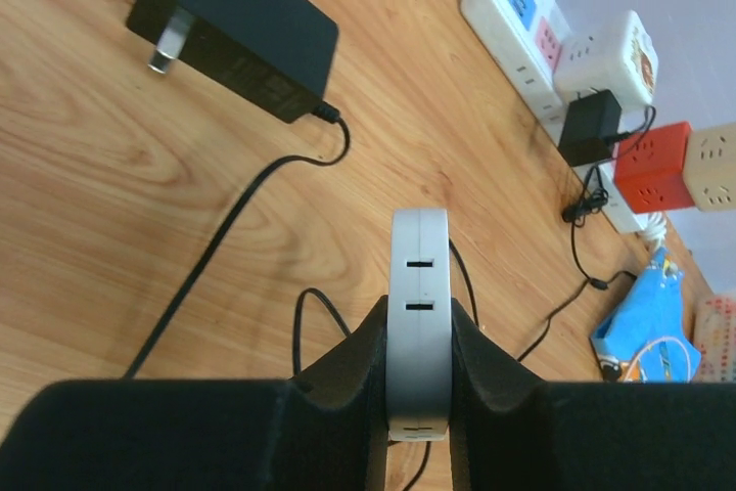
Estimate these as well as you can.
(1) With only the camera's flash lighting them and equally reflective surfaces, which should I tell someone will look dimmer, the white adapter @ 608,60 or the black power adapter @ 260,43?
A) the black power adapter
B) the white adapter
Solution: B
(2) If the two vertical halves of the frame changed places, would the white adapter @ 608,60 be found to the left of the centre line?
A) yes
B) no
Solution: A
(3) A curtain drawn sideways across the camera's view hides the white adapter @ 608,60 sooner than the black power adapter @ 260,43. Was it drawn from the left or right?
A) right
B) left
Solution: A
